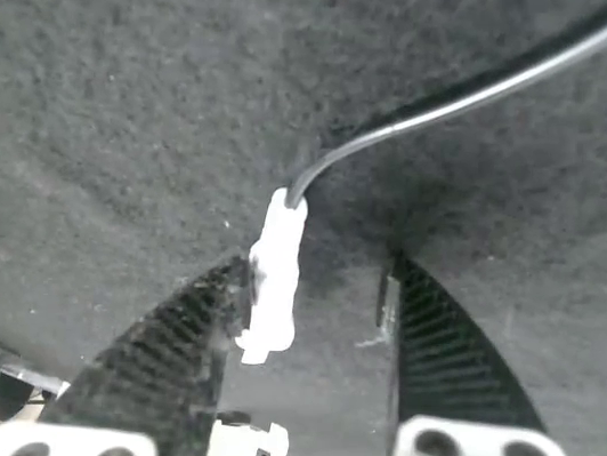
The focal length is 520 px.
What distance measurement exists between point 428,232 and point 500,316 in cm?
3.8

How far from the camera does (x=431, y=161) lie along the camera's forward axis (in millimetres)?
99

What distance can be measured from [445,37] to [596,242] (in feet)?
0.190

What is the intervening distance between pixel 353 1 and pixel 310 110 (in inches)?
0.87

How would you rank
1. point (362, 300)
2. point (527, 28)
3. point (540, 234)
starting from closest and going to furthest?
point (527, 28), point (540, 234), point (362, 300)

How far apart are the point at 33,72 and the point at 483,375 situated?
0.101 m

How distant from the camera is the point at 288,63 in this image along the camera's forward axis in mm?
86

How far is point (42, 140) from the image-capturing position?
113 millimetres

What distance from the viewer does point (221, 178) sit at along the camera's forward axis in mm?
113

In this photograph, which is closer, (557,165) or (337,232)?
(557,165)

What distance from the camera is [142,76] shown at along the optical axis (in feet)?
0.310

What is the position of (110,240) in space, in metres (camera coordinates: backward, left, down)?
(-0.143, 0.054, 0.003)

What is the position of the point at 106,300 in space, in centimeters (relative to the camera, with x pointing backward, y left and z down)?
(-17.4, 6.6, 2.4)

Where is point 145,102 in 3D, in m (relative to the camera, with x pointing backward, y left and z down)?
(-0.099, 0.031, -0.024)

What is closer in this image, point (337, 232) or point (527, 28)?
point (527, 28)

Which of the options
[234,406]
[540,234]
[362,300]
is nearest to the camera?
[540,234]

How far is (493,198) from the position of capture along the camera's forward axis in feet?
0.338

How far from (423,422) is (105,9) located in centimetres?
8.4

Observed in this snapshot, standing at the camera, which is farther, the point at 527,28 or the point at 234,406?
the point at 234,406

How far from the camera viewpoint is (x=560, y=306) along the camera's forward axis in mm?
128

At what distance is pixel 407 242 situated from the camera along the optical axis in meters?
0.121

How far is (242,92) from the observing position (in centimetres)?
9.2
